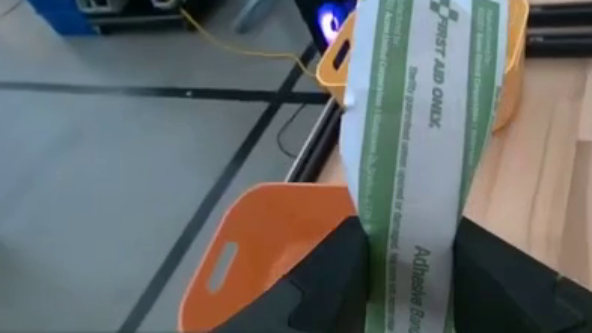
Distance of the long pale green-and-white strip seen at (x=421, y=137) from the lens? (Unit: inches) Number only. 3.6
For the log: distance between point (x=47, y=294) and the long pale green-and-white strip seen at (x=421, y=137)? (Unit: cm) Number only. 207.8
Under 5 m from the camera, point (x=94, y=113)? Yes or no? Yes.
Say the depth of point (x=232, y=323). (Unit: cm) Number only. 6.3
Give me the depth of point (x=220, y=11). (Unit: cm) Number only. 292.7
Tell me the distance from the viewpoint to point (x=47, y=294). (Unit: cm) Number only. 190.1
